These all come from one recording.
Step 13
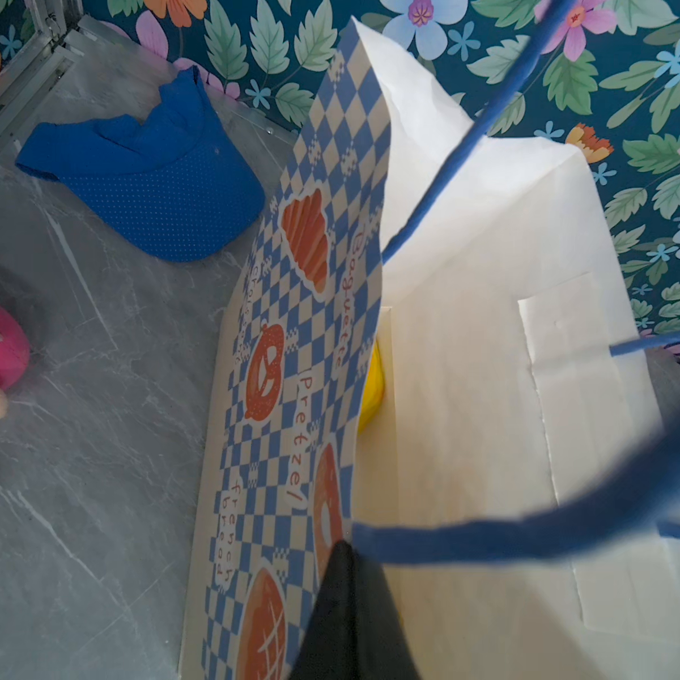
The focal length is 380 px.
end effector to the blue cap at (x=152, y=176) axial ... 325 mm
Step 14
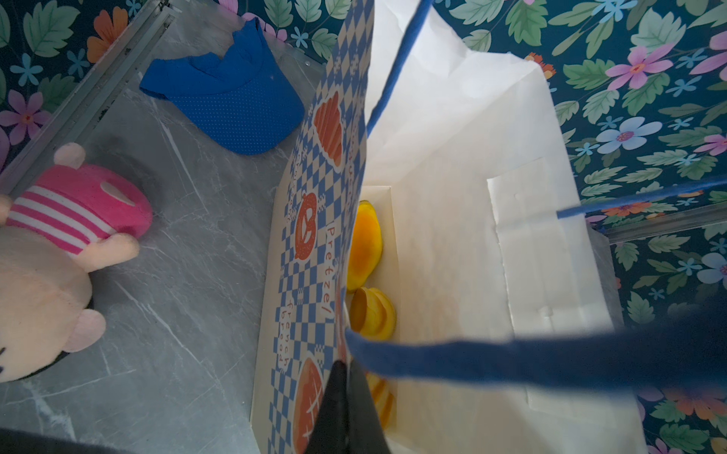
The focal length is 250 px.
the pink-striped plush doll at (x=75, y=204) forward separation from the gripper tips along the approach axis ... 150 mm
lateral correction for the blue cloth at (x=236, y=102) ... left
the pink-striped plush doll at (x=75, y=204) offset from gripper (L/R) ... left 241 mm
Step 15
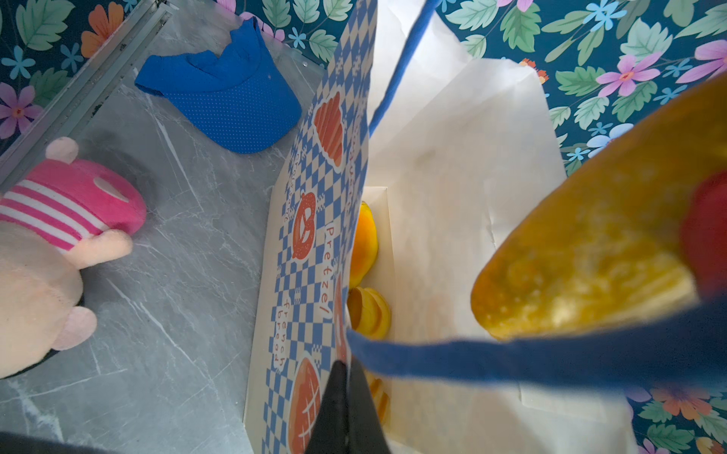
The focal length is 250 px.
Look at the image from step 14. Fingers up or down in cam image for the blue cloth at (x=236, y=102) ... up
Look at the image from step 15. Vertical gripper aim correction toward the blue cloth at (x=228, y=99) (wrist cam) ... up
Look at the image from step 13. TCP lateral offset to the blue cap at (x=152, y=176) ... left 190 mm
